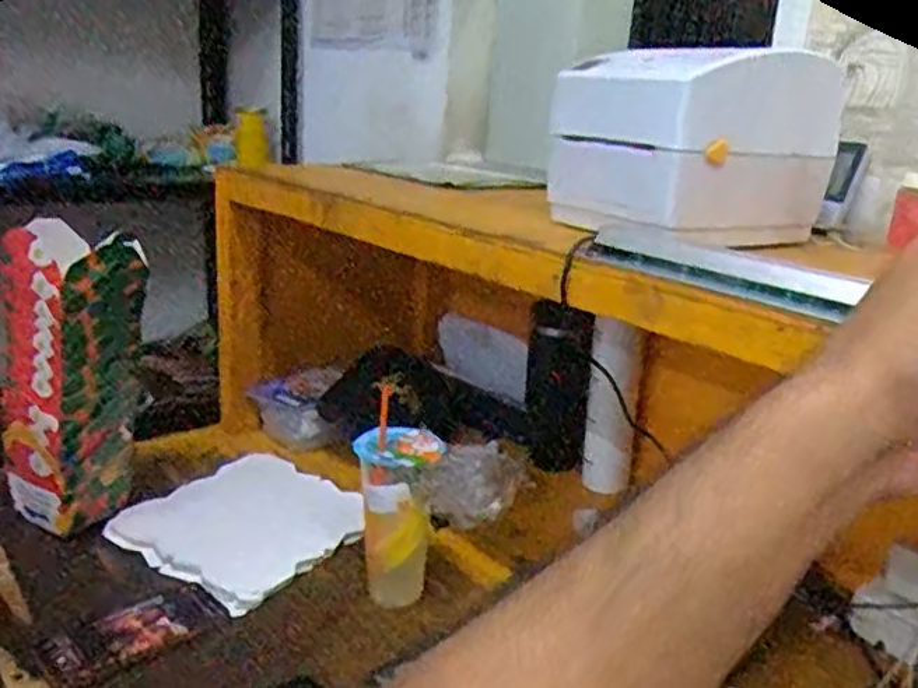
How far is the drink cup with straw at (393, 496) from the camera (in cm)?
85.7
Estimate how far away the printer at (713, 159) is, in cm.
76.1
